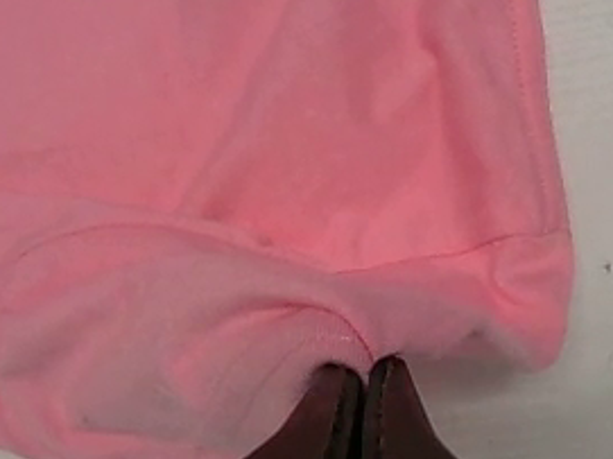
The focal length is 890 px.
Is the spot at (x=367, y=299) at less than 110 millimetres from the camera? Answer yes or no. Answer: no
Let me know the depth of the spot at (x=279, y=295). No need to be exact. Write numbers in words. Answer: two hundred twenty-nine millimetres
Let me know the depth of the spot at (x=170, y=55). No need to be exact. Write numbers in words. Answer: two hundred sixty-five millimetres
How far does the spot at (x=12, y=342) lie from the point of view of this shot? No need to be exact. Write numbers in words. Answer: two hundred fifty-two millimetres
what depth is the spot at (x=580, y=35) at
No need to be exact. Write numbers in words. Answer: two hundred sixty-five millimetres
